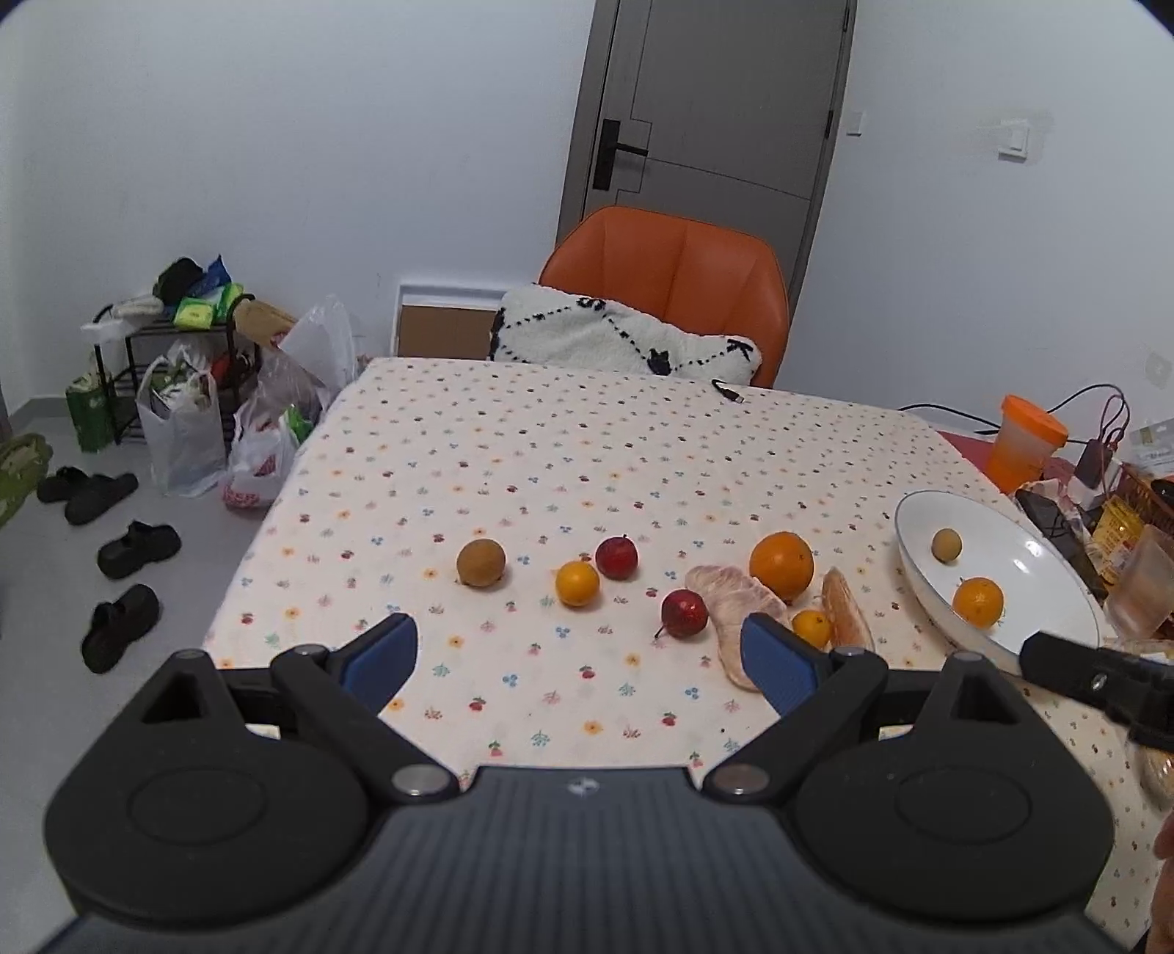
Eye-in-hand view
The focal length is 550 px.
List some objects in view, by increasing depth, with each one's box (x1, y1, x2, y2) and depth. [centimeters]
1. orange fruit: [791, 609, 832, 649], 27.9 cm
2. brown round fruit: [456, 539, 506, 588], 29.0 cm
3. orange fruit: [555, 560, 600, 608], 29.1 cm
4. orange fruit: [952, 577, 1005, 629], 29.6 cm
5. orange fruit: [748, 531, 814, 601], 30.8 cm
6. white plate: [894, 490, 1101, 675], 33.8 cm
7. brown round fruit: [931, 528, 963, 564], 36.7 cm
8. orange plastic container: [985, 395, 1068, 494], 49.5 cm
9. white fluffy blanket: [489, 285, 762, 385], 92.2 cm
10. orange leather chair: [539, 206, 789, 387], 100.1 cm
11. black slipper: [97, 521, 181, 579], 108.9 cm
12. white plastic bag: [136, 357, 226, 497], 130.6 cm
13. white plastic bag: [221, 392, 298, 509], 133.1 cm
14. white plastic bag: [278, 295, 360, 399], 143.3 cm

